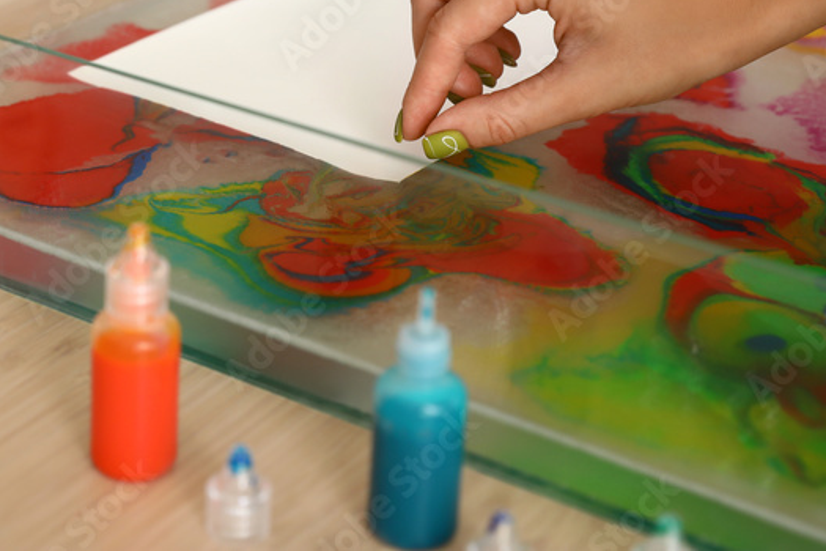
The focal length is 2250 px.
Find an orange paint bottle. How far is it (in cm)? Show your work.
Location: (134, 366)
Edges: (131, 479), (137, 224)
Apparent span = sqrt((137 - 131)**2 + (479 - 224)**2) = 255 px
Actual span ~ 9.1 cm
Distance = focal length * actual span / apparent span = 2250 * 9.1 / 255 = 80.3 cm
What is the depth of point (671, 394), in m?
0.799
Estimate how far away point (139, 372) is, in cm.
79.9
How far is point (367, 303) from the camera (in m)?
0.845
